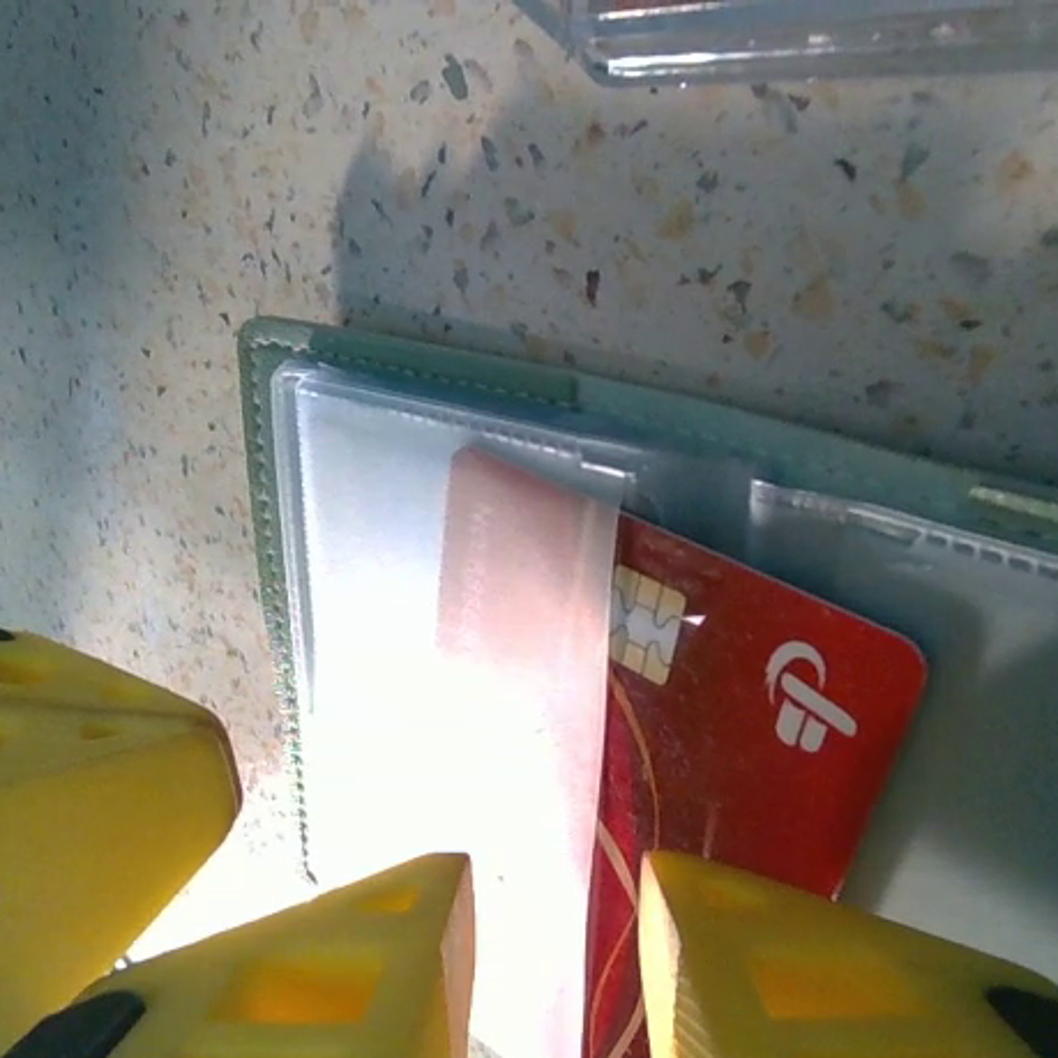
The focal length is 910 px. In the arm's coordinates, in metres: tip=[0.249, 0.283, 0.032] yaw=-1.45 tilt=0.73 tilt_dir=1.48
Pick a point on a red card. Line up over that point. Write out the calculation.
Red card: at (761, 704)
Going straight down, the gripper lands at: (627, 842)
Error right in the image ≈ 0.015 m
Error up in the image ≈ 0.022 m
Image right, in the arm's axes = (cos(yaw), sin(yaw)) = (cos(-1.45), sin(-1.45)) = (0.121, -0.993)
Image up, in the arm's axes = (-sin(yaw), cos(yaw)) = (0.993, 0.121)
Move = error right × image right + error up × image up = 0.015 × (0.121, -0.993) + 0.022 × (0.993, 0.121) = (0.024, -0.012) m
New position = tip + move = (0.249, 0.283) + (0.024, -0.012) = (0.273, 0.271) m
Length of the move = √(0.024² + (-0.012)²) = 0.027 m
Lined up already (within 0.02 m)? 0.027 ≥ 0.02, so no
